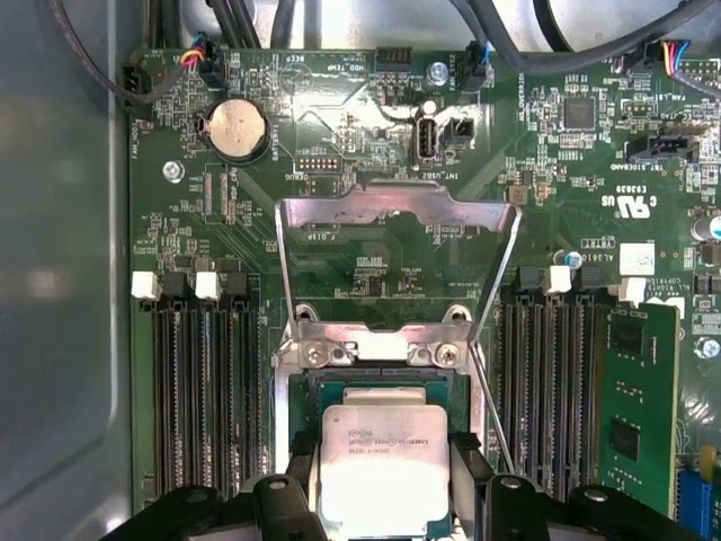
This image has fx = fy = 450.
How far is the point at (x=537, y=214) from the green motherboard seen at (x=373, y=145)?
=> approximately 6.5 centimeters
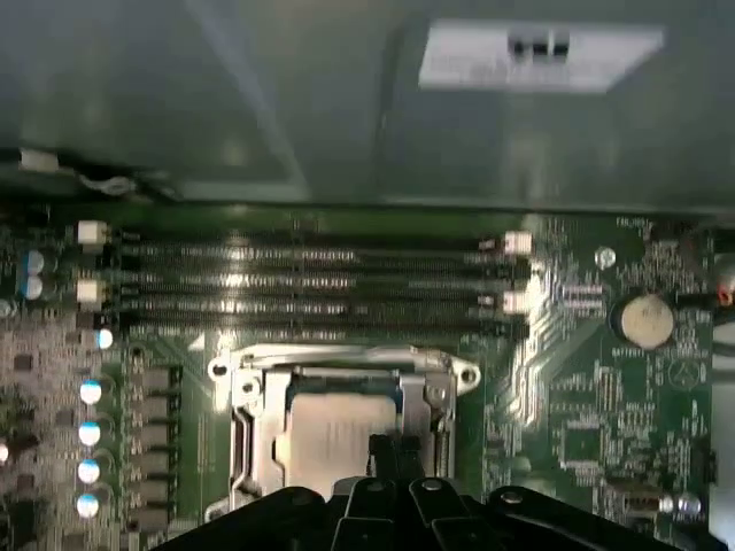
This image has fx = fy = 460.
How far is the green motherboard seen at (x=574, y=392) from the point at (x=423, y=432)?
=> approximately 6.1 centimeters
